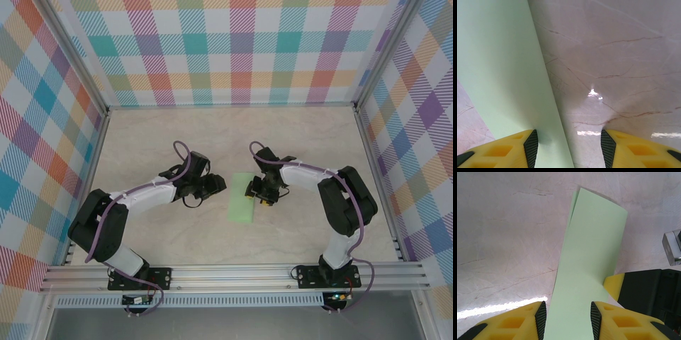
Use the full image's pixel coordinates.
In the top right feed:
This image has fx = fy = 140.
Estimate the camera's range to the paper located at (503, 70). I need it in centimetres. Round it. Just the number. 9
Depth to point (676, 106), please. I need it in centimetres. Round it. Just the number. 7
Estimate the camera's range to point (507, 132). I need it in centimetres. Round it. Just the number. 13
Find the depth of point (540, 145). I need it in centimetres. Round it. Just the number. 12
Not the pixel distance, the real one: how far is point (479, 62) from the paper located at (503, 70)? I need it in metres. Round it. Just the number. 0.02
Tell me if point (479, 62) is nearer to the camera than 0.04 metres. No
